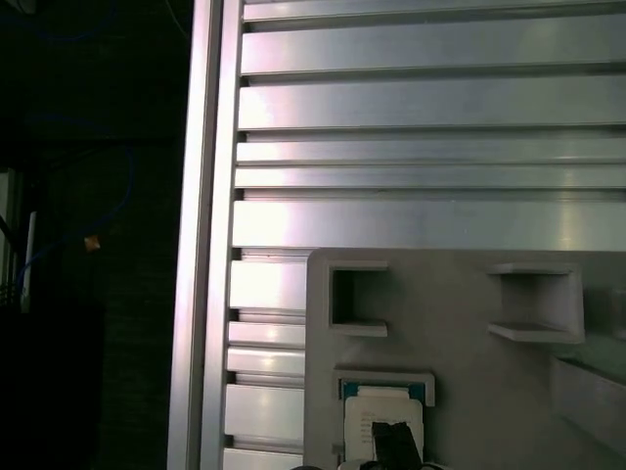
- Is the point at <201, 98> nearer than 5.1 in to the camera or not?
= nope
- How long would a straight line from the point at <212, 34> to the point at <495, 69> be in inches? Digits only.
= 7.4
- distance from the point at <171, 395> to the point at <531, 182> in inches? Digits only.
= 10.4
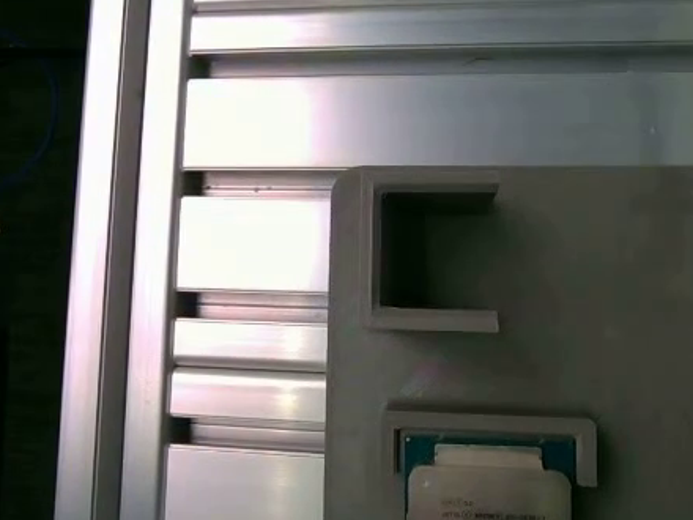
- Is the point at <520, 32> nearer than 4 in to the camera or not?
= nope
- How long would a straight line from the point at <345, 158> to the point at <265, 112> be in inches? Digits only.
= 1.1
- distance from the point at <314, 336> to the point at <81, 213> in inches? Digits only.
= 3.3
